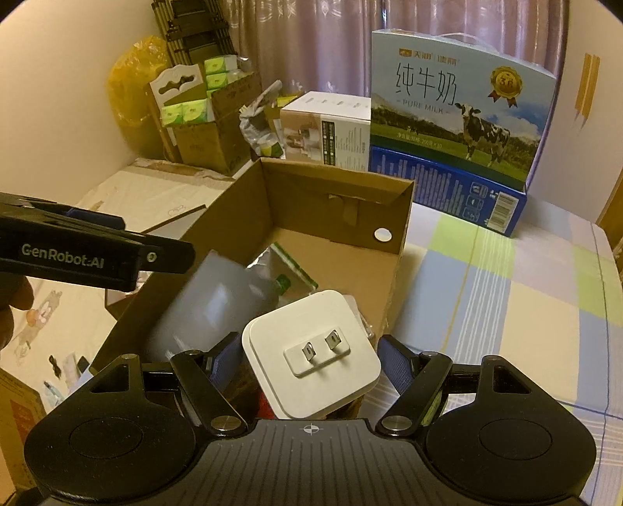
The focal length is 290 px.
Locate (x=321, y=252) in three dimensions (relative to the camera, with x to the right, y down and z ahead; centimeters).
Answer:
(1.7, -2.5, 42.5)

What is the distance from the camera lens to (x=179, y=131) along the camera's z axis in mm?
1059

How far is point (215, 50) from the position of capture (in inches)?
54.27

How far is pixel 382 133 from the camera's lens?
0.43m

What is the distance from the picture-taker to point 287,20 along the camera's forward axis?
115.7cm

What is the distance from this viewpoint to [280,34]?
1.24 meters

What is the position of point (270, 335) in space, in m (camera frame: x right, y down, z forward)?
(-0.017, 0.029, 0.125)

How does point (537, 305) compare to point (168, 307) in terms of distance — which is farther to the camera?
point (537, 305)

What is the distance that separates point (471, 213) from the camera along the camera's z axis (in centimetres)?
43.5

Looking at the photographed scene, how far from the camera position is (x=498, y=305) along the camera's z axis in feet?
1.12

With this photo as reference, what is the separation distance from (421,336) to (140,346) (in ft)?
1.02

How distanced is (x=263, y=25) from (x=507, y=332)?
183.5 centimetres

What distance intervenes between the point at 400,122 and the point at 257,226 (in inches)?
10.84

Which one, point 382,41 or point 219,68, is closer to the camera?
point 382,41

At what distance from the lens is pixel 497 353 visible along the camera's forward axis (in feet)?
0.98

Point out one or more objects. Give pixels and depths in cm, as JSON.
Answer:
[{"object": "silver foil bag", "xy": [288, 265], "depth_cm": 35.9}, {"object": "open cardboard box", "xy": [335, 187], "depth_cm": 35.9}, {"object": "white plug adapter", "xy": [312, 350], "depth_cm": 12.1}]

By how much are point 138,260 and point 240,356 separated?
6.3 centimetres
